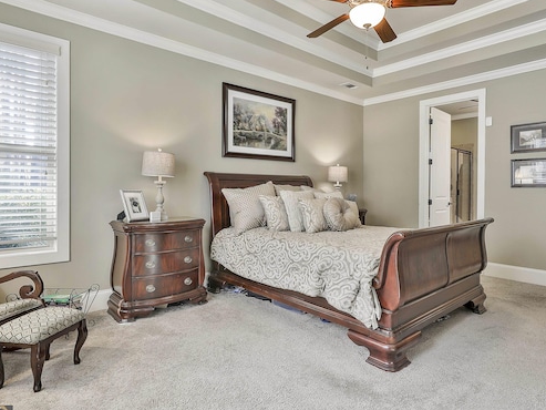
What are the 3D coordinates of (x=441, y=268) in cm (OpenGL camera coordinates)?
(130, -49, -258)

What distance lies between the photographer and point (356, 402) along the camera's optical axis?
6.00ft

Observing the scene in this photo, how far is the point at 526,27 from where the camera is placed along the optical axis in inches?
135

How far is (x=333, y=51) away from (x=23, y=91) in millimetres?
3267

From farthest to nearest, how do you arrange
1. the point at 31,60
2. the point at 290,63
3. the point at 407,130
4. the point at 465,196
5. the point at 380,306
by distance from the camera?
1. the point at 465,196
2. the point at 407,130
3. the point at 290,63
4. the point at 31,60
5. the point at 380,306

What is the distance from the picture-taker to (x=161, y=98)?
143 inches

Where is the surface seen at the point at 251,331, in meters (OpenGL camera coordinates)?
(-0.16, -1.00, -2.78)

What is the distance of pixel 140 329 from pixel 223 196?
1635 mm

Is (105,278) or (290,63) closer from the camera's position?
(105,278)

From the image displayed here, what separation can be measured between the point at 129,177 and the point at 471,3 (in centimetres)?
398

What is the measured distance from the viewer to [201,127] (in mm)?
3955

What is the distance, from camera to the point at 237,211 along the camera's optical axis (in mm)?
3744

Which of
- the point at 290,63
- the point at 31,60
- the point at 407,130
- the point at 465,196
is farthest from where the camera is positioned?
the point at 465,196

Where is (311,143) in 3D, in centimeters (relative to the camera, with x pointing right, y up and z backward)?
(59, 92, -508)

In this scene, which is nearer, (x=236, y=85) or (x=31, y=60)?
(x=31, y=60)

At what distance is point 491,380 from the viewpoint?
198cm

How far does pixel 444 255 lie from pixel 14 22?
3.89 metres

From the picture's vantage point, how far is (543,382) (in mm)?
1933

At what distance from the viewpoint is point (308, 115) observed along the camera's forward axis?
500 cm

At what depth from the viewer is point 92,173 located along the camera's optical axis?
3.26 metres

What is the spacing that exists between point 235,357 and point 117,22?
3.09 m

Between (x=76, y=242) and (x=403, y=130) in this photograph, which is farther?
(x=403, y=130)

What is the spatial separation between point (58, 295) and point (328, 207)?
2476 millimetres
